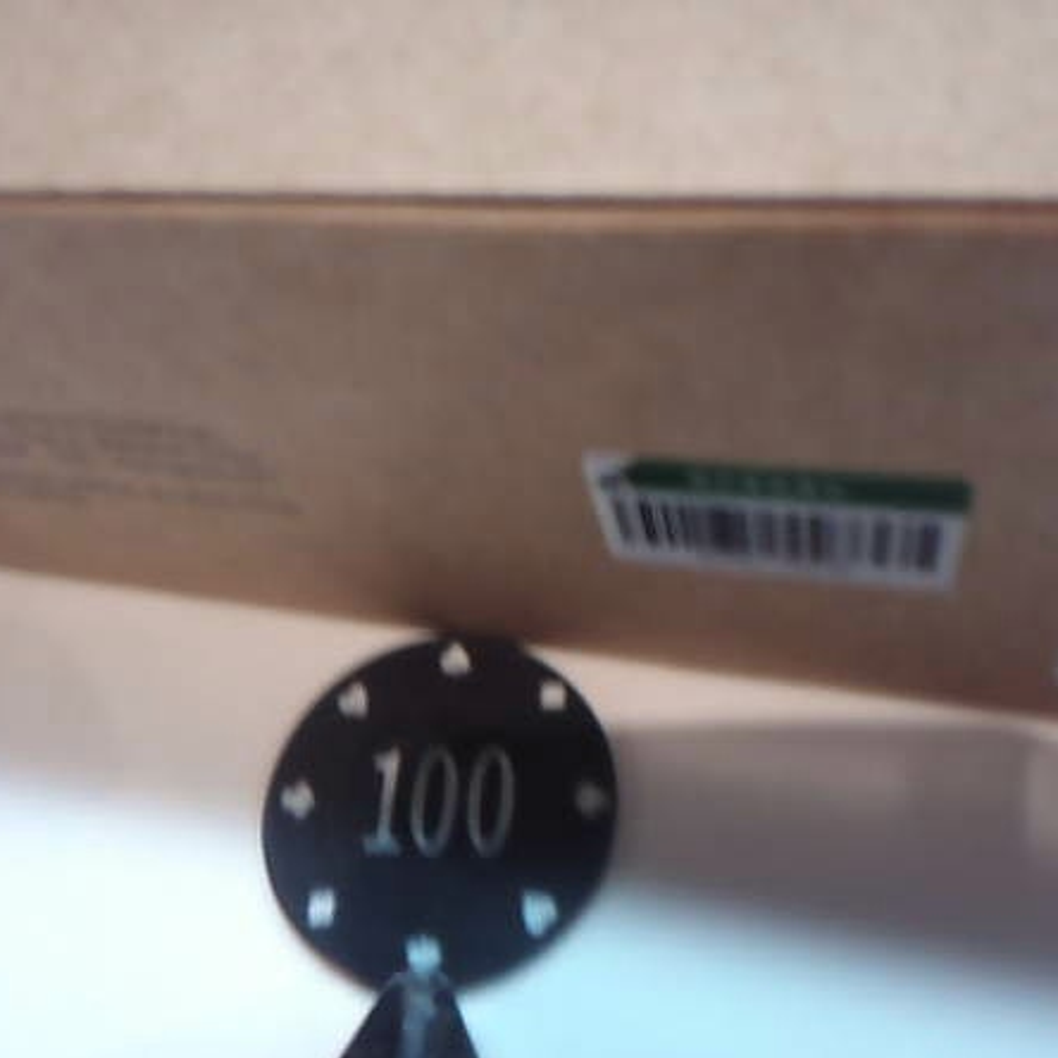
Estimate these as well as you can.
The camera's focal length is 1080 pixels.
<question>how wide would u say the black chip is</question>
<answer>3.8cm.</answer>
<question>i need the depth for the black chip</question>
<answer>11.6cm.</answer>
